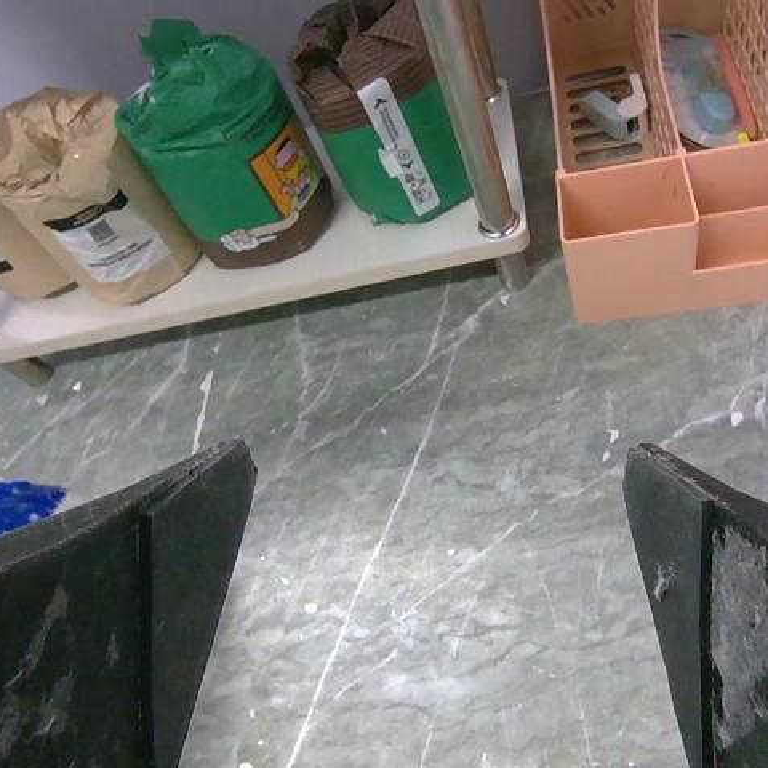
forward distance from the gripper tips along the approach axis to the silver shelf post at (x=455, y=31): 10.5in
